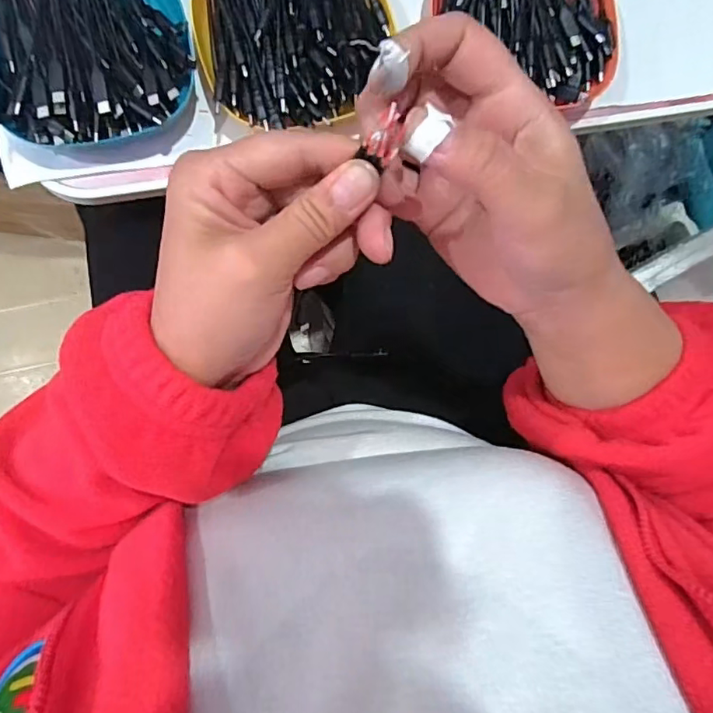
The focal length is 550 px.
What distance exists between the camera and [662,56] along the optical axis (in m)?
0.43

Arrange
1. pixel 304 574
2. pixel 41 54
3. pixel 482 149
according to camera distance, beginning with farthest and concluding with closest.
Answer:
1. pixel 41 54
2. pixel 304 574
3. pixel 482 149

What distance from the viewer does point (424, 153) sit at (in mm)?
190

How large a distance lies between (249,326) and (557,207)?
0.12 m

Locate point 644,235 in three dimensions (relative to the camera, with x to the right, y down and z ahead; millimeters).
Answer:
(395, -172, 776)

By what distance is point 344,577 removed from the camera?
0.24 metres

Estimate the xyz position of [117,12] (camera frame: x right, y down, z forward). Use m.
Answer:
(-0.162, -0.233, 0.351)

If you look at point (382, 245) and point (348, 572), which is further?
point (348, 572)

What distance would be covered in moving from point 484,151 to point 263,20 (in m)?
0.24

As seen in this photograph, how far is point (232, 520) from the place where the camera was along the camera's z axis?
25.6cm

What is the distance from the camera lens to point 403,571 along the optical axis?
237 mm

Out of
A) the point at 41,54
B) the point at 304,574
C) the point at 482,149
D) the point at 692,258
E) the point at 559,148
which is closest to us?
the point at 482,149

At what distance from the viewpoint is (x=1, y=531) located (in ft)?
0.80

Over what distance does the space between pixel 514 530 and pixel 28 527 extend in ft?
0.71

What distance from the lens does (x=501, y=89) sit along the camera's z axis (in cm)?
21.2

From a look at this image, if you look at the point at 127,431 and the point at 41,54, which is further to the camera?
the point at 41,54

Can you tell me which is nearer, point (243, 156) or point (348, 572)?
point (243, 156)

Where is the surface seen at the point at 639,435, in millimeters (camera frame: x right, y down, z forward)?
(138, 37, 280)

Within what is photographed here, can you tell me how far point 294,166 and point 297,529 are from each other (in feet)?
0.52

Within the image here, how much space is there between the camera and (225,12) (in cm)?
35.8

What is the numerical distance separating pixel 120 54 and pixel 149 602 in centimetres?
33.4

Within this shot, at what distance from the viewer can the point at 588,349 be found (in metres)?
0.26

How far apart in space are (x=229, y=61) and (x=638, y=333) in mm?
301
